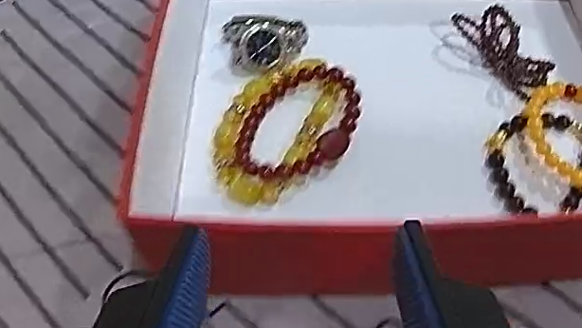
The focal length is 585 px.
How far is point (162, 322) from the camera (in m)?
0.086
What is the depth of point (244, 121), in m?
0.271
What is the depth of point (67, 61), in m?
0.304
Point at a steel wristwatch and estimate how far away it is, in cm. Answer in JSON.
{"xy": [261, 38], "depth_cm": 29.2}
